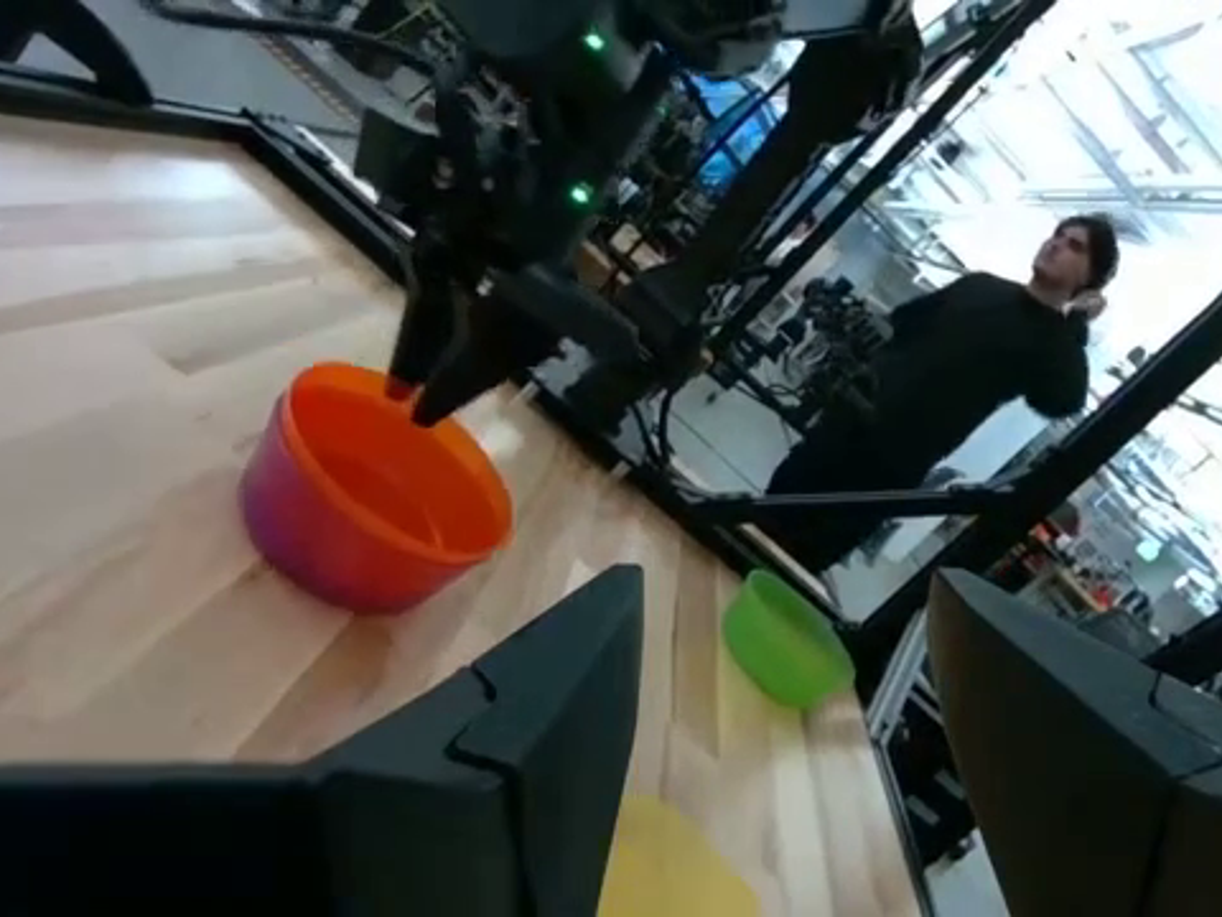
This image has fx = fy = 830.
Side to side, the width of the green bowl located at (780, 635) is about 0.11 m.
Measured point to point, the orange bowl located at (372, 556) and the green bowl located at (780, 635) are 0.38 m apart.
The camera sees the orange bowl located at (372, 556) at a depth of 0.34 m.
